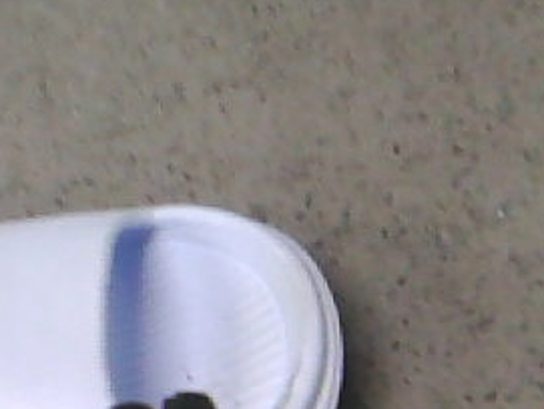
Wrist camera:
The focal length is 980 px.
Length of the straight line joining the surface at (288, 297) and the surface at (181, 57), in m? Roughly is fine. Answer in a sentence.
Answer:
The segment joining the surface at (288, 297) and the surface at (181, 57) has a length of 0.14 m.
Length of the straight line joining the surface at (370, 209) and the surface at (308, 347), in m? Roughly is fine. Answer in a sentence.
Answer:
The segment joining the surface at (370, 209) and the surface at (308, 347) has a length of 0.07 m.
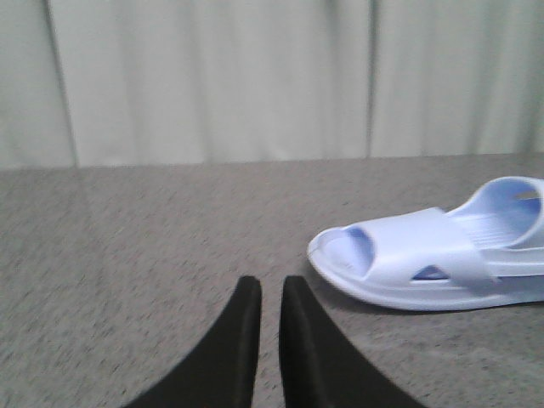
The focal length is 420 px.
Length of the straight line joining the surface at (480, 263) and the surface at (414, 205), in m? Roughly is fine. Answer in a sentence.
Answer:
The segment joining the surface at (480, 263) and the surface at (414, 205) has a length of 0.21 m.
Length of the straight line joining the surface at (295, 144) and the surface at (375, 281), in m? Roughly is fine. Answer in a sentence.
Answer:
The segment joining the surface at (295, 144) and the surface at (375, 281) has a length of 0.36 m.
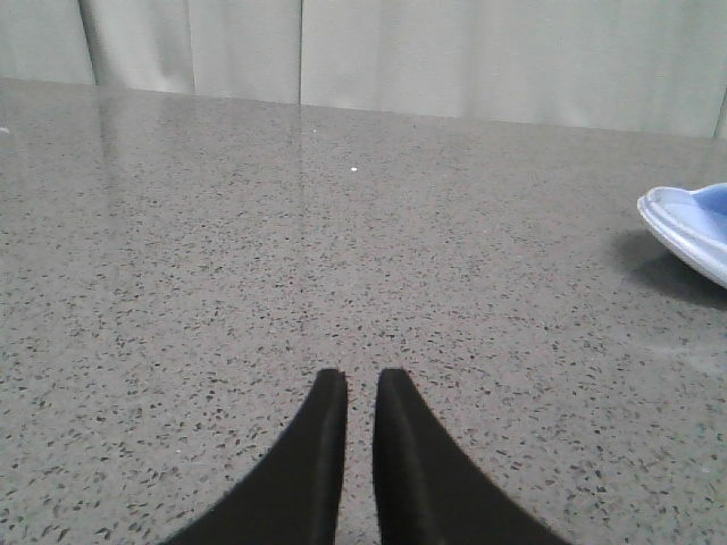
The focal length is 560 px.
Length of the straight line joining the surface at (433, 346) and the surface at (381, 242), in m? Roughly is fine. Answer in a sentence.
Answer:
The segment joining the surface at (433, 346) and the surface at (381, 242) has a length of 0.10 m.
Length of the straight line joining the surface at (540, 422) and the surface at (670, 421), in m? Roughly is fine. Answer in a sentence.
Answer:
The segment joining the surface at (540, 422) and the surface at (670, 421) has a length of 0.05 m.
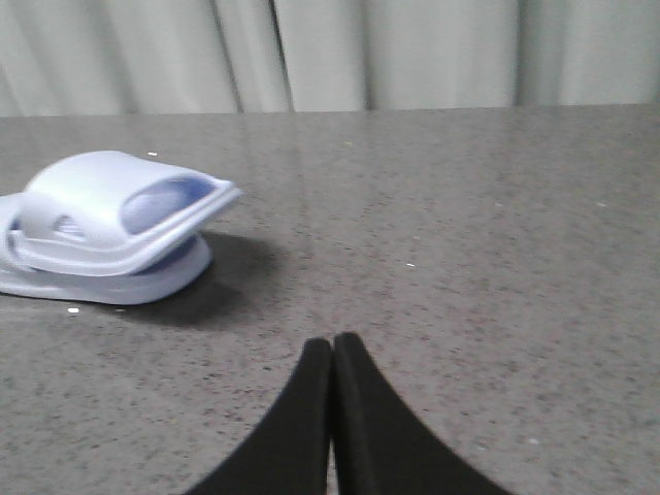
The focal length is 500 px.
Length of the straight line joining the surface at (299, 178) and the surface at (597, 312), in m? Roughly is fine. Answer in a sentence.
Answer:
The segment joining the surface at (299, 178) and the surface at (597, 312) has a length of 0.28 m.
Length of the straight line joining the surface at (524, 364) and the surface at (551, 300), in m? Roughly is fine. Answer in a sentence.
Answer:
The segment joining the surface at (524, 364) and the surface at (551, 300) has a length of 0.06 m.
